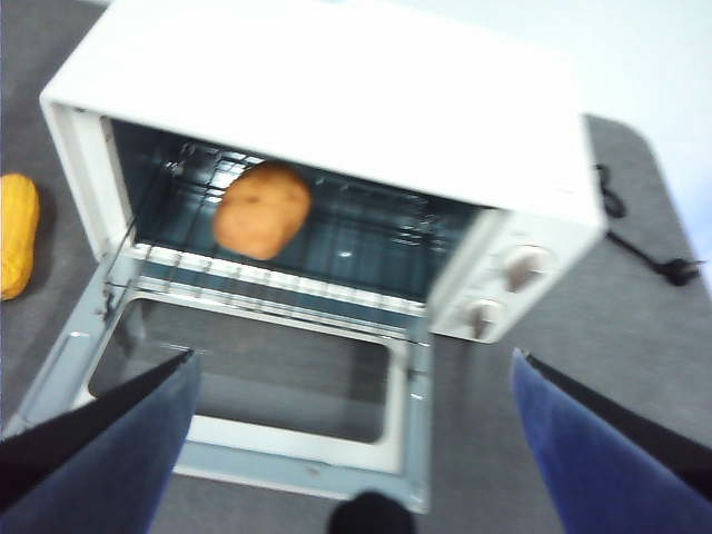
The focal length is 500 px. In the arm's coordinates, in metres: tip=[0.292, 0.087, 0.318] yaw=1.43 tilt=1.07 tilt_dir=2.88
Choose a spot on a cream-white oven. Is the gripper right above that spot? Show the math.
Cream-white oven: at (335, 89)
Where the gripper would land: below the picture
Gap right in the picture ≈ -0.004 m
Gap up in the picture ≈ 0.262 m
Picture right, in the arm's axes = (cos(yaw), sin(yaw)) = (cos(1.43), sin(1.43)) = (0.140, 0.990)
Picture up, in the arm's axes = (-sin(yaw), cos(yaw)) = (-0.990, 0.140)
Move = gap right × picture right + gap up × picture up = -0.004 × (0.140, 0.990) + 0.262 × (-0.990, 0.140) = (-0.260, 0.033) m
Goal = tip + move = (0.292, 0.087) + (-0.260, 0.033) = (0.032, 0.120) m
Length of the move = √((-0.260)² + 0.033²) = 0.262 m
Lined up (within 0.02 m)? 0.262 ≥ 0.02, so no
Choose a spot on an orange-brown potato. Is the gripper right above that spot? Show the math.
Orange-brown potato: at (261, 209)
Where the gripper would land: below the picture
Gap right in the picture ≈ -0.041 m
Gap up in the picture ≈ 0.205 m
Picture right, in the arm's axes = (cos(yaw), sin(yaw)) = (cos(1.43), sin(1.43)) = (0.140, 0.990)
Picture up, in the arm's axes = (-sin(yaw), cos(yaw)) = (-0.990, 0.140)
Move = gap right × picture right + gap up × picture up = -0.041 × (0.140, 0.990) + 0.205 × (-0.990, 0.140) = (-0.209, -0.012) m
Goal = tip + move = (0.292, 0.087) + (-0.209, -0.012) = (0.083, 0.075) m
Length of the move = √((-0.209)² + (-0.012)²) = 0.209 m
Lined up (within 0.02 m)? 0.209 ≥ 0.02, so no
